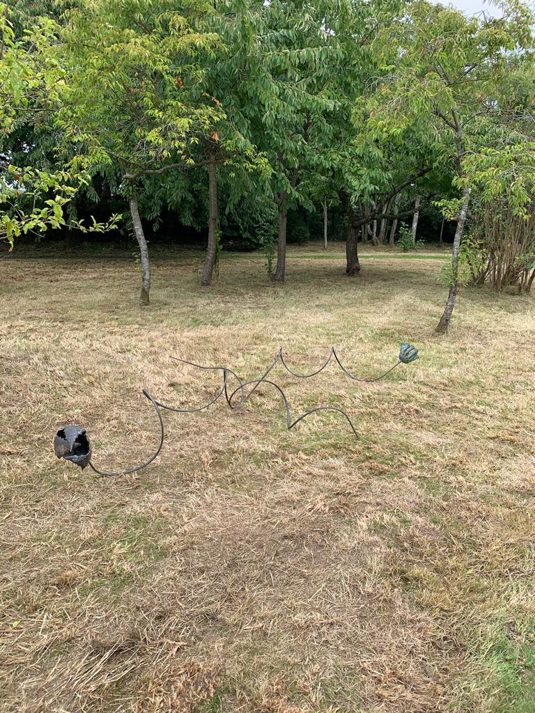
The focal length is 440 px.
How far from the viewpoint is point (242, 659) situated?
1607mm

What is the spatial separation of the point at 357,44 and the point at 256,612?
9.61 m

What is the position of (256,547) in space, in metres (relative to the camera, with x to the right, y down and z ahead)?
(-0.06, 0.94, 2.17)

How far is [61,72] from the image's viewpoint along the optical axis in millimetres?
3021

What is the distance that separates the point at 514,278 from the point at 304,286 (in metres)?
4.56

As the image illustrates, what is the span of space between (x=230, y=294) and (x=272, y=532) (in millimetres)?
6946

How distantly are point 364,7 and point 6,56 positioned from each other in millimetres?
7888

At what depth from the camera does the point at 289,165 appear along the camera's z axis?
348 inches

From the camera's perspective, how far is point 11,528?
7.46 ft

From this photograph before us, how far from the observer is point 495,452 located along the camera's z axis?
311 centimetres

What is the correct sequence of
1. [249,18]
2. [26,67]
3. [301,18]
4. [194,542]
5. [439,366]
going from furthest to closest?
[301,18], [249,18], [439,366], [26,67], [194,542]

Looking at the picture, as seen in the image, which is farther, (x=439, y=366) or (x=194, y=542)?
(x=439, y=366)

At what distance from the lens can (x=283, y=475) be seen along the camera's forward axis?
9.16 feet

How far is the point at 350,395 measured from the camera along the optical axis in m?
4.01

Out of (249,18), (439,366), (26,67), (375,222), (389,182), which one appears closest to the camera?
(26,67)

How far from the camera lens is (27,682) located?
1521mm

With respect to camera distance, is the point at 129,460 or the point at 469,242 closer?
the point at 129,460

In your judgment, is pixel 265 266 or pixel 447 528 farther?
pixel 265 266

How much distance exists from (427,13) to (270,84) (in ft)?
8.78

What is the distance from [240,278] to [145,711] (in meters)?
10.1

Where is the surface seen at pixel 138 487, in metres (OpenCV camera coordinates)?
(-0.78, 0.79, 2.66)

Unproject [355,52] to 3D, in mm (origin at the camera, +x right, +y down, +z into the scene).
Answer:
(1641, -5662, 8203)

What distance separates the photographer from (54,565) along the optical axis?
2035 mm
